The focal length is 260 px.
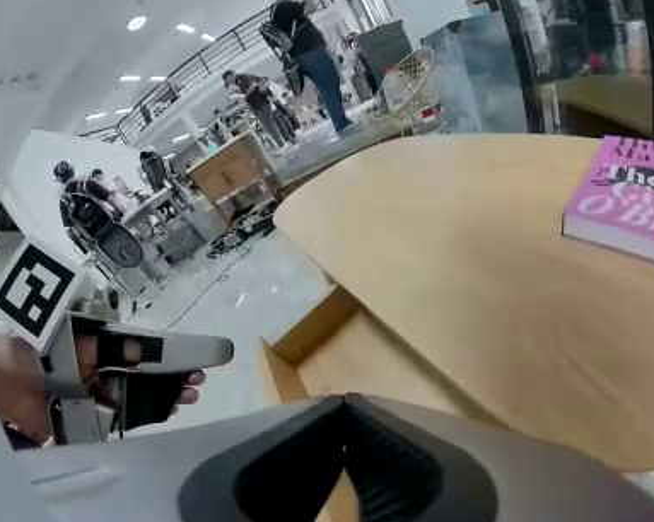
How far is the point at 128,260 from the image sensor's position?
242.7 cm

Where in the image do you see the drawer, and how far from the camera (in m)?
[320,353], 0.414 m

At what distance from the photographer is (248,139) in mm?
2221

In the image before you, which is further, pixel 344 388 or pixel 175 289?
pixel 175 289

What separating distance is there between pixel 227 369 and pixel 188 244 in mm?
2329

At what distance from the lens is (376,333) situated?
15.06 inches

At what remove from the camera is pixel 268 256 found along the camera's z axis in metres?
1.755

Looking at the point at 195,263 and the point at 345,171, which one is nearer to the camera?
the point at 345,171

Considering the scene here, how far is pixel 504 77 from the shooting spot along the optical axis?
1047 mm

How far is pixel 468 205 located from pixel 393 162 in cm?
34.2

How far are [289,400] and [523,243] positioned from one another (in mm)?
335

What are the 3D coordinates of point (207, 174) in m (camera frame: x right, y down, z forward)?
(-1.095, -0.788, 2.211)

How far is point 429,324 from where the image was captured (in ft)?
0.734

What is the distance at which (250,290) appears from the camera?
1.502m

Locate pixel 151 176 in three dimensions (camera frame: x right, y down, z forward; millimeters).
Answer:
(-2584, -1243, 3339)

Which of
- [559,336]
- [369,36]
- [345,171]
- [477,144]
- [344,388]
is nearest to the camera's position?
[559,336]

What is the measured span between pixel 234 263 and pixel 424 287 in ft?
6.221

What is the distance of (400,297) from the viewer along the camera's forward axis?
268 millimetres
